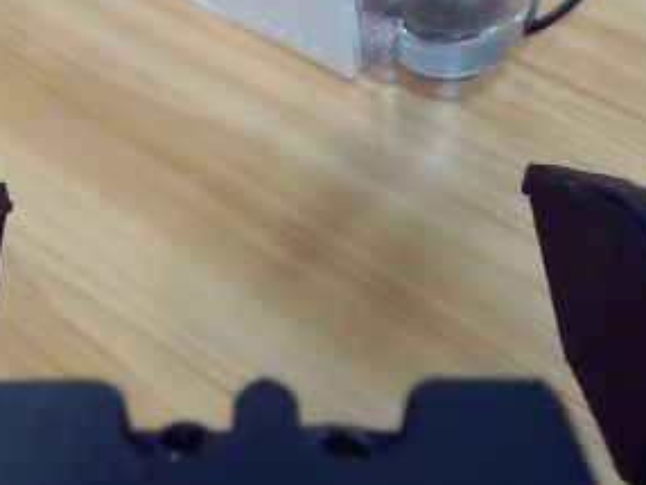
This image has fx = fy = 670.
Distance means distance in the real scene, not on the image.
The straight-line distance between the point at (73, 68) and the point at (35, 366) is 18.1 cm.
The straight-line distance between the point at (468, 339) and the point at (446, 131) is 11.0 cm.
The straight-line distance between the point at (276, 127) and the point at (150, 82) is 8.4 cm.
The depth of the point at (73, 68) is 39.9 cm.
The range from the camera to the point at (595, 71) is 36.4 cm.
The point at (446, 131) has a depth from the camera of 36.5 cm.
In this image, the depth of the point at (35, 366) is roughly 35.8 cm.
